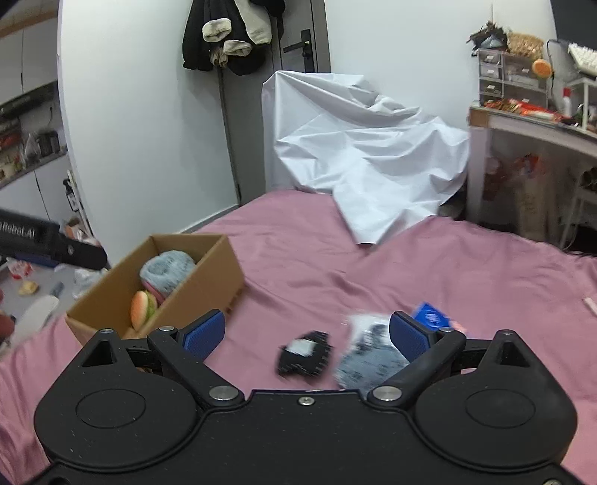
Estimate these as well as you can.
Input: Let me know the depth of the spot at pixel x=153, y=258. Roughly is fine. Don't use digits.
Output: fourteen inches
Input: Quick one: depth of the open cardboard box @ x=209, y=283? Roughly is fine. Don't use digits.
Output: twelve inches
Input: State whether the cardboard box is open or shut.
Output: The cardboard box is open.
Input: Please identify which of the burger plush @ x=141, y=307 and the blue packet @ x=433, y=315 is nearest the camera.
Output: the blue packet
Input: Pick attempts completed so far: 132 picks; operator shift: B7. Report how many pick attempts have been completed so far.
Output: So far, 132 picks have been completed.
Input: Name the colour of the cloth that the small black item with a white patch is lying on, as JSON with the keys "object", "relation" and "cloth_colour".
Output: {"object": "small black item with a white patch", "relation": "on", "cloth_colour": "pink"}
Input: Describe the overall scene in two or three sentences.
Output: A black gripper reaches over a surface covered with pink cloth, with a few small items lying on it and a brown box to the left. A crumpled white sheet is draped at the back, in front of a door with clothes hanging on it. A cluttered table stands on the right, and part of a kitchen is visible on the left.
